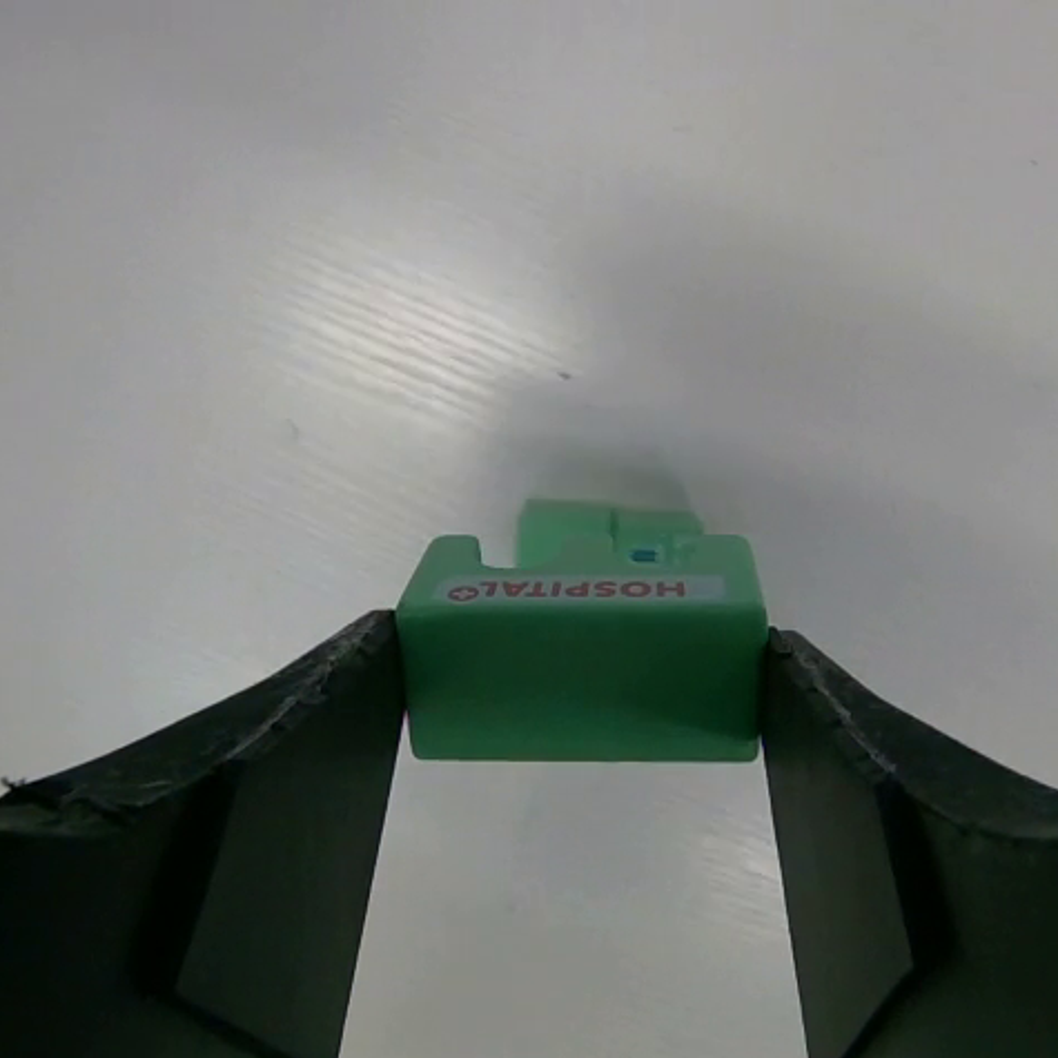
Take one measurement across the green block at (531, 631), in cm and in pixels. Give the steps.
Real size ≈ 5.8 cm
Endpoints: (399, 631), (765, 631)
Size in the image = 765 - 399 = 366 px
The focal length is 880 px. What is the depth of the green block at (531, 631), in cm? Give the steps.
Depth = focal length * real size / size in the image = 880 * 5.8 / 366 = 13.9 cm
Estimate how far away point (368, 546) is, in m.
0.303
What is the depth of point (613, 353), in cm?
29.3
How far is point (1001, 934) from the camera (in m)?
0.056
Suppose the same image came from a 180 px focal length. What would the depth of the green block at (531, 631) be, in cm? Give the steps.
Depth = focal length * real size / size in the image = 180 * 5.8 / 366 = 2.9 cm
